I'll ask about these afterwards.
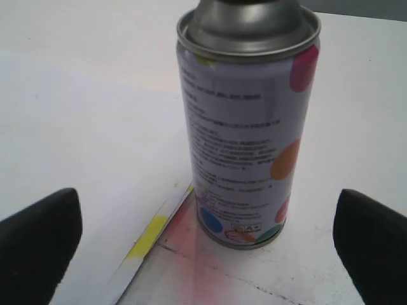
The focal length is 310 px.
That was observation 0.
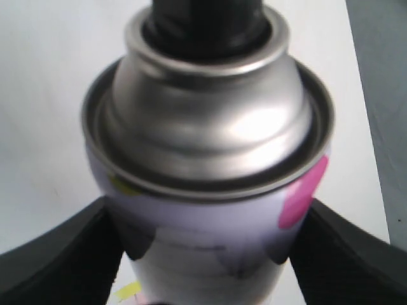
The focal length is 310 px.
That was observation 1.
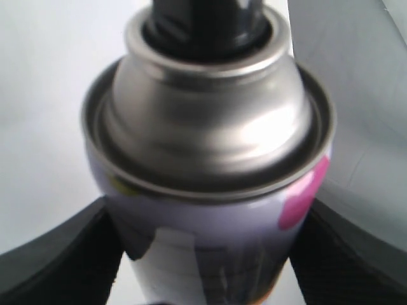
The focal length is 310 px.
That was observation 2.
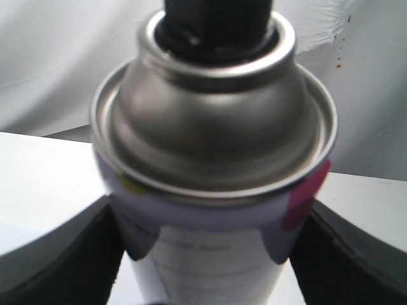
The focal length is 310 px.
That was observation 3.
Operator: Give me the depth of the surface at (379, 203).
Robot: Around 57.9 cm
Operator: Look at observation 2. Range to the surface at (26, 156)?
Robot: Around 18.7 cm
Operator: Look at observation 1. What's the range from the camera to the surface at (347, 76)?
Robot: Around 45.6 cm
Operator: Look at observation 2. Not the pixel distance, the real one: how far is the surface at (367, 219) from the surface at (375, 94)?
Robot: Around 34.6 cm
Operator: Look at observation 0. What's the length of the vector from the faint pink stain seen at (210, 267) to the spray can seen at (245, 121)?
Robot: Around 10.5 cm
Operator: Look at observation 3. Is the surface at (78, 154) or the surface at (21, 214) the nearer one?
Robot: The surface at (21, 214)
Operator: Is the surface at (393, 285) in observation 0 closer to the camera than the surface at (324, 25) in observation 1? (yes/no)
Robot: Yes
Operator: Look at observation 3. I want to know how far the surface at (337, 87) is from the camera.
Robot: Around 83.1 cm
